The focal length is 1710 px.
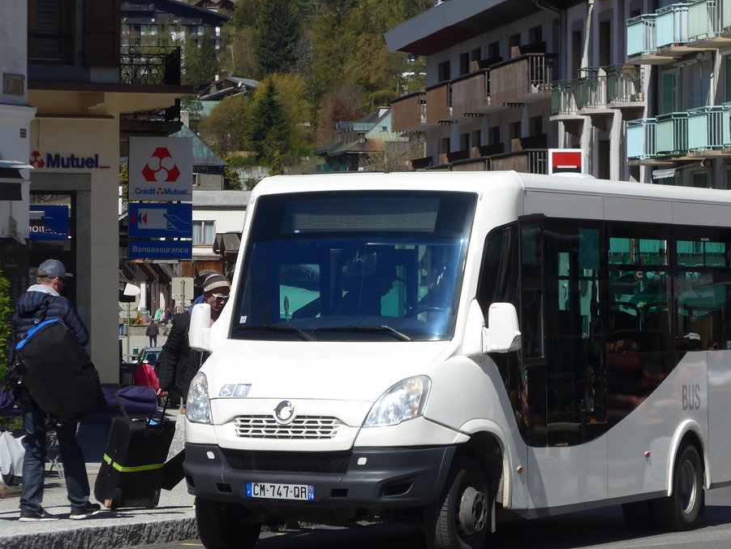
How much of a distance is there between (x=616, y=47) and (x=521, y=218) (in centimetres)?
4526

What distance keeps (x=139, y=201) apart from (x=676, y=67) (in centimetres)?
2693

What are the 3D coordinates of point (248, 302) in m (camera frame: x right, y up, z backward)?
(-0.78, -0.19, -11.45)

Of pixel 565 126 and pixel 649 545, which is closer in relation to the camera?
pixel 649 545

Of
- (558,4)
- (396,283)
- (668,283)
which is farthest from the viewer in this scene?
(558,4)

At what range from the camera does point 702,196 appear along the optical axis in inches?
548

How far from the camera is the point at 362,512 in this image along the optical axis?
1063cm

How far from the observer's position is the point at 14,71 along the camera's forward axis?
19.0m

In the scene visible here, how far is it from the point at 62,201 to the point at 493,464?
58.6 ft

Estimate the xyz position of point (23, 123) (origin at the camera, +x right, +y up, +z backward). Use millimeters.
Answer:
(-3761, 1662, -18926)

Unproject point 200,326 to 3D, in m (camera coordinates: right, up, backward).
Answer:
(-1.11, -0.35, -11.57)

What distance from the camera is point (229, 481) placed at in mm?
10622

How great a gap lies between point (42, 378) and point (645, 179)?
1730 inches

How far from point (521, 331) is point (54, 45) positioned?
15.7m

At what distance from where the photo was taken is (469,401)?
10.7m

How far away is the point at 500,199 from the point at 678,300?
2.75 m

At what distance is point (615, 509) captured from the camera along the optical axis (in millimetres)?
16100

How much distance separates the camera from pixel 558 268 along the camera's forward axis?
39.0 ft

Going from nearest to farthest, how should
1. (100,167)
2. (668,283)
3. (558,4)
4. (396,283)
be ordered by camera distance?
(396,283) < (668,283) < (100,167) < (558,4)

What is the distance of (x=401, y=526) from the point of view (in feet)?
44.7

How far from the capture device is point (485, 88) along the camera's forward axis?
63.0m

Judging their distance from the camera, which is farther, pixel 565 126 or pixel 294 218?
pixel 565 126
